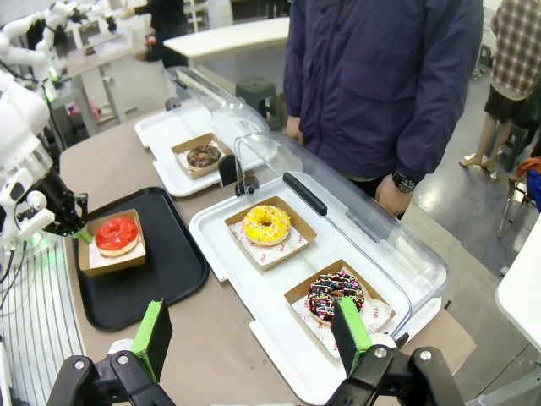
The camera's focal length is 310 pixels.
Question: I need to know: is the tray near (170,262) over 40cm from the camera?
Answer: Yes.

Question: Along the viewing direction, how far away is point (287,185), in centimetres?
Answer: 70.6cm.

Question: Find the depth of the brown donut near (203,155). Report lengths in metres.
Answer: 0.781m.

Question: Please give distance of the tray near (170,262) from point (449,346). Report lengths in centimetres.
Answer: 54.3cm.

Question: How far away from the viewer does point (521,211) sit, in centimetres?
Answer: 169.4cm.

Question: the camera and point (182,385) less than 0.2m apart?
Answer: No.

